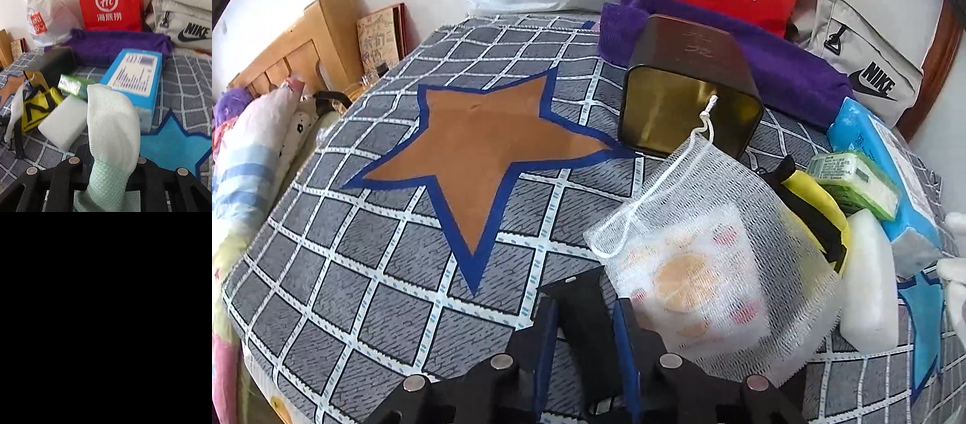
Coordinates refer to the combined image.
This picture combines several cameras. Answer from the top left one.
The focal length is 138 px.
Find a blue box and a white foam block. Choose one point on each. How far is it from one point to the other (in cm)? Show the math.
Blue box: at (135, 76), depth ≈ 21.0 cm
White foam block: at (64, 123), depth ≈ 18.9 cm
Difference across the image ≈ 12.8 cm
Depth difference = 21.0 - 18.9 = 2.1 cm
Total distance = sqrt(difference across the image^2 + depth difference^2) = sqrt(12.8^2 + 2.1^2) = 13.0 cm
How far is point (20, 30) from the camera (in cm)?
73.1
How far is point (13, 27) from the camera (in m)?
0.729
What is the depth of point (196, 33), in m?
0.349
